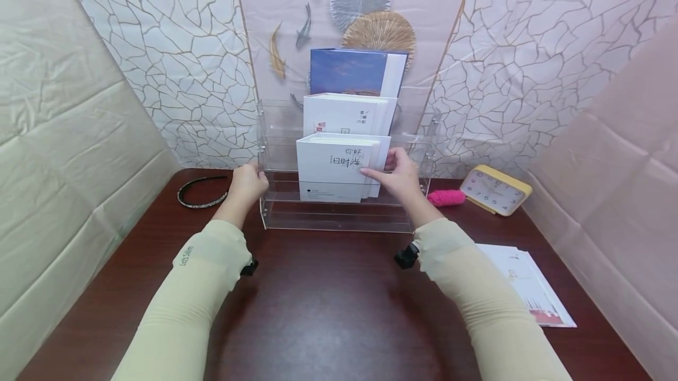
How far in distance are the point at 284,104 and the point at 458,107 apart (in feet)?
1.34

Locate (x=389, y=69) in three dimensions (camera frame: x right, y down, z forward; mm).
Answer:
(100, -238, 457)

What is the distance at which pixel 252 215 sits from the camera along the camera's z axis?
0.63m

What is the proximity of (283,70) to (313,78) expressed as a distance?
0.12 meters

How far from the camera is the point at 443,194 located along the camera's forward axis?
67.8 cm

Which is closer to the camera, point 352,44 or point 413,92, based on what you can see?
point 352,44

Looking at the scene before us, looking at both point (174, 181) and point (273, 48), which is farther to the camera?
point (174, 181)

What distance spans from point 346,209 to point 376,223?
87 mm

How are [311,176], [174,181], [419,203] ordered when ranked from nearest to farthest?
[419,203]
[311,176]
[174,181]

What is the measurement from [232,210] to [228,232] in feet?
0.14

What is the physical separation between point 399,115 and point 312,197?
0.31m

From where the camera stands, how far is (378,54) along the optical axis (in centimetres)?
42.8

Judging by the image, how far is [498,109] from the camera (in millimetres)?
600

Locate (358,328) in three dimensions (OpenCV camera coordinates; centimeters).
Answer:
(4.5, 27.6, 45.9)

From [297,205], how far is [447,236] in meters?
0.41

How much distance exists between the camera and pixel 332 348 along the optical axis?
17.03 inches

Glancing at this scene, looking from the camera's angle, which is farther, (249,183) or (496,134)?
(496,134)

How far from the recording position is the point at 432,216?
41.7cm

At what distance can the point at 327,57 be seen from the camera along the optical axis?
1.414ft

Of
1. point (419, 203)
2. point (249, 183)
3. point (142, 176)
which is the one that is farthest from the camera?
point (142, 176)

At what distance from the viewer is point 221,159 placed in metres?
0.75

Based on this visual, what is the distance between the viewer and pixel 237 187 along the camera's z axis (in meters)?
0.46

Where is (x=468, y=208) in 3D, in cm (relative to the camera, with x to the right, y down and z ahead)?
(38.4, 5.8, 72.4)
